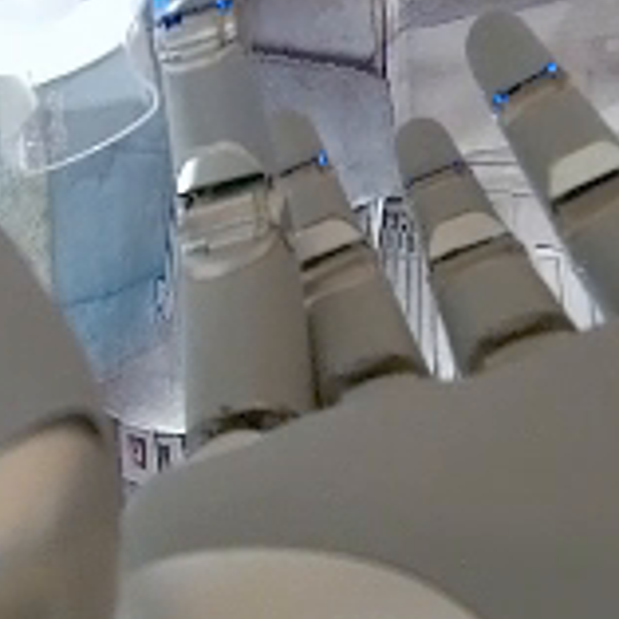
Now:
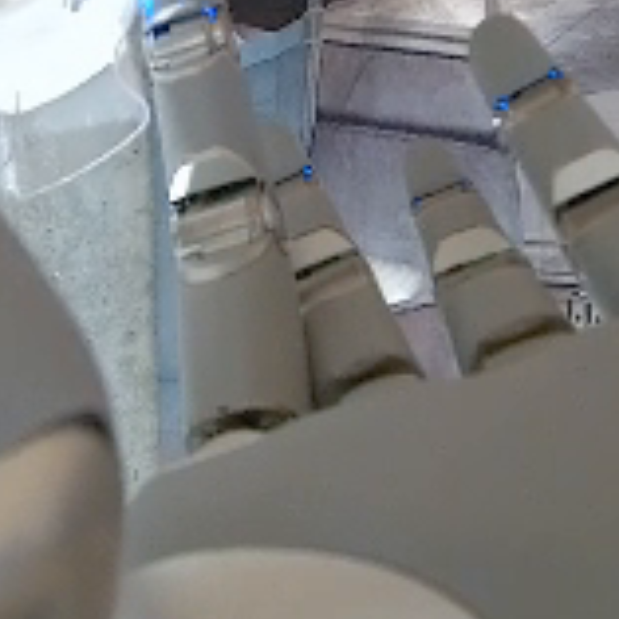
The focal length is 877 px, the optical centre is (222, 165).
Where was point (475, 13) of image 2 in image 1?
out of view
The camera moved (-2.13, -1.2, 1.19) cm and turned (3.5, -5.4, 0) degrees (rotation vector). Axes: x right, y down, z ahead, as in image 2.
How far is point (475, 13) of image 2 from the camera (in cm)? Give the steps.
In image 1: out of view, so can't triangulate
Estimated depth ≈ 57.7 cm
